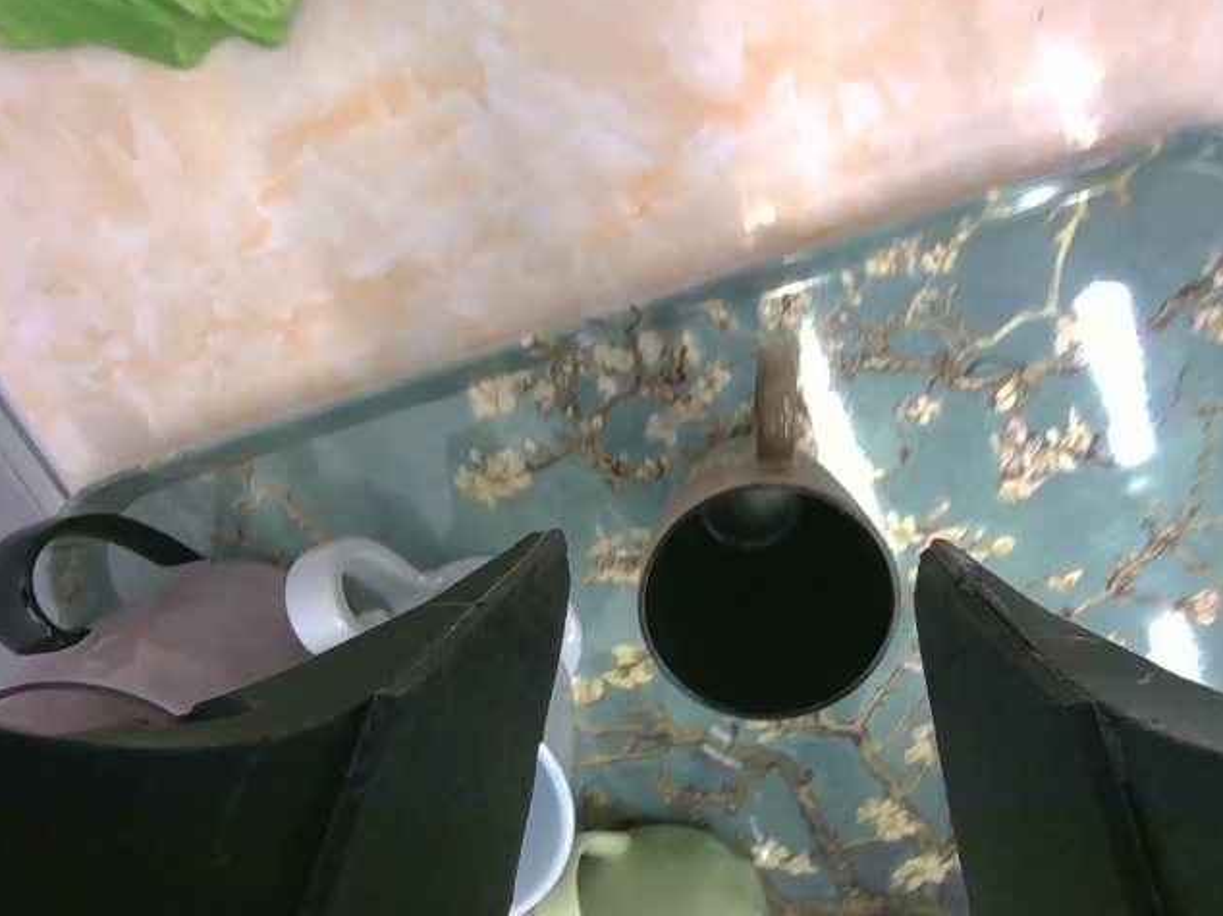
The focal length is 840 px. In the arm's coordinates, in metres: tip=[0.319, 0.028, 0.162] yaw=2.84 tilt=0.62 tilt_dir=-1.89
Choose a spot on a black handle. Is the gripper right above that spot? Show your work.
Black handle: pixel (18, 621)
Spot straight below the gripper: (729, 469)
Gap right in the image ~ -0.185 m
Gap up in the image ~ -0.042 m
Image right, in the arm's axes = (cos(yaw), sin(yaw)) = (cos(2.84), sin(2.84)) = (-0.955, 0.297)
Image up, in the arm's axes = (-sin(yaw), cos(yaw)) = (-0.297, -0.955)
Move = gap right * image right + gap up * image up = -0.185 * (-0.955, 0.297) + (-0.042) * (-0.297, -0.955) = (0.189, -0.015) m
Target = tip + move = (0.319, 0.028) + (0.189, -0.015) = (0.508, 0.013) m
Length of the move = sqrt(0.189**2 + (-0.015)**2) = 0.190 m
Lined up (within 0.02 m)? 0.190 >= 0.02, so no
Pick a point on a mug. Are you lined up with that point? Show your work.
Mug: pixel (768, 577)
Spot straight below the gripper: (729, 469)
Gap right in the image ~ 0.013 m
Gap up in the image ~ -0.053 m
Image right, in the arm's axes = (cos(yaw), sin(yaw)) = (cos(2.84), sin(2.84)) = (-0.955, 0.297)
Image up, in the arm's axes = (-sin(yaw), cos(yaw)) = (-0.297, -0.955)
Move = gap right * image right + gap up * image up = 0.013 * (-0.955, 0.297) + (-0.053) * (-0.297, -0.955) = (0.003, 0.054) m
Target = tip + move = (0.319, 0.028) + (0.003, 0.054) = (0.322, 0.082) m
Length of the move = sqrt(0.003**2 + 0.054**2) = 0.054 m
Lined up (within 0.02 m)? 0.054 >= 0.02, so no
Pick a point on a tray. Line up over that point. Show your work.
Tray: pixel (1075, 361)
Spot straight below the gripper: (729, 469)
Gap right in the image ~ 0.120 m
Gap up in the image ~ 0.015 m
Image right, in the arm's axes = (cos(yaw), sin(yaw)) = (cos(2.84), sin(2.84)) = (-0.955, 0.297)
Image up, in the arm's axes = (-sin(yaw), cos(yaw)) = (-0.297, -0.955)
Move = gap right * image right + gap up * image up = 0.120 * (-0.955, 0.297) + 0.015 * (-0.297, -0.955) = (-0.119, 0.021) m
Target = tip + move = (0.319, 0.028) + (-0.119, 0.021) = (0.200, 0.049) m
Length of the move = sqrt((-0.119)**2 + 0.021**2) = 0.121 m
Lined up before moving (within 0.02 m)? 0.121 >= 0.02, so no
